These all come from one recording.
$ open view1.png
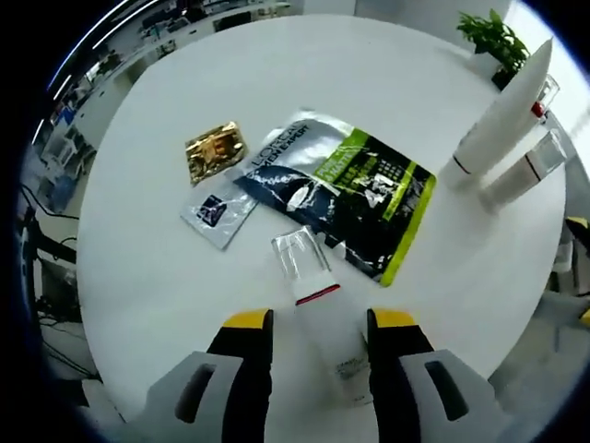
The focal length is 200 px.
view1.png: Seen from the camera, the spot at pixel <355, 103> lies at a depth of 19.7 cm.
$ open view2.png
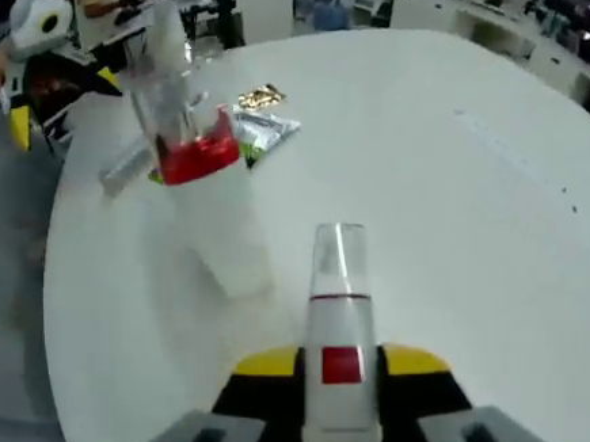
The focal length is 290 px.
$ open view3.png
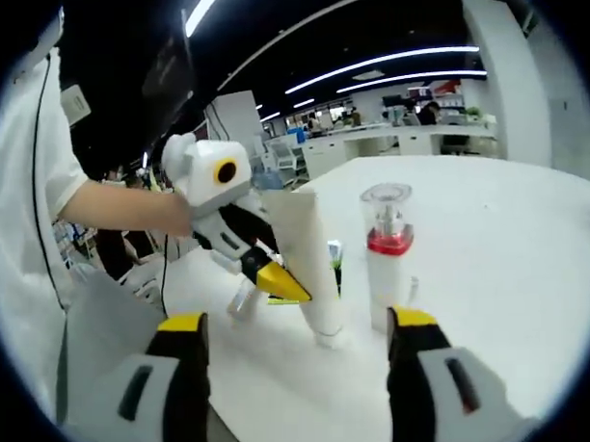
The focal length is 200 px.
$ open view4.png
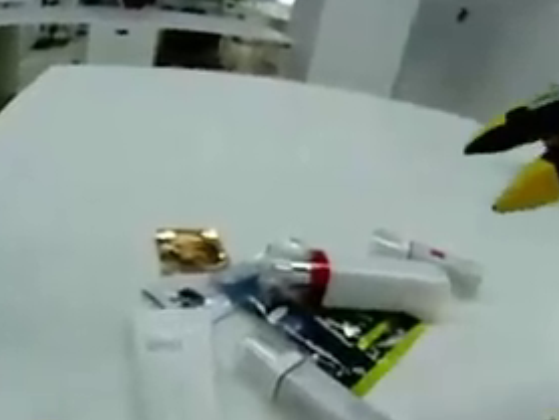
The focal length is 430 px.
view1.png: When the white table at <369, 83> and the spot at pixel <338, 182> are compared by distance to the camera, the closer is the spot at pixel <338, 182>.
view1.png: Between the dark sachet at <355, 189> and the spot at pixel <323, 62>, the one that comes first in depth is the dark sachet at <355, 189>.
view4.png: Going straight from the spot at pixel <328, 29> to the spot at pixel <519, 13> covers 136.0 cm.
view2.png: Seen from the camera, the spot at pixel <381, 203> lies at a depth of 25.0 cm.
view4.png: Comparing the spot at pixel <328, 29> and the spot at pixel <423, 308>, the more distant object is the spot at pixel <328, 29>.
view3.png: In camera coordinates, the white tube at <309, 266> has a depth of 15.2 cm.
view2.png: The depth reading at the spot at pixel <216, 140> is 10.9 cm.
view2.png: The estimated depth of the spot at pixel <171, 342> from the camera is 18.3 cm.
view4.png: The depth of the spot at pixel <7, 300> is 27.7 cm.
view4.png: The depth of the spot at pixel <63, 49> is 392.8 cm.
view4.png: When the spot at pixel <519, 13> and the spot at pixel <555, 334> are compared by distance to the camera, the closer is the spot at pixel <555, 334>.
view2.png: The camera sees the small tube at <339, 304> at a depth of 10.8 cm.
